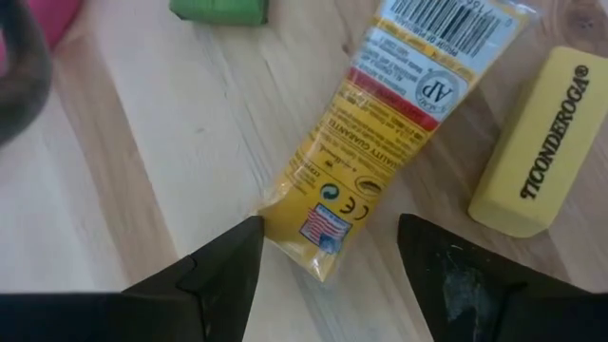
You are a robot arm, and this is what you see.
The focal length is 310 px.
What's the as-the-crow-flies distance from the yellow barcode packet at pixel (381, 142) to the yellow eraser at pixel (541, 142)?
About 46 millimeters.
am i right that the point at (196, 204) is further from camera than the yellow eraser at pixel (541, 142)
Yes.
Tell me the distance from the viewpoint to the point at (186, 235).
About 121 millimeters.
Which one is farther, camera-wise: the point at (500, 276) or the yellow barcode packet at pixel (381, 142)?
The yellow barcode packet at pixel (381, 142).
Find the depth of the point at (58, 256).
About 130 millimeters.
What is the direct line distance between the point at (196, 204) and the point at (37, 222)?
About 75 millimeters.
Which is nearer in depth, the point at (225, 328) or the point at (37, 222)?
The point at (225, 328).
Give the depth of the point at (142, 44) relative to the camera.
About 124 millimeters.
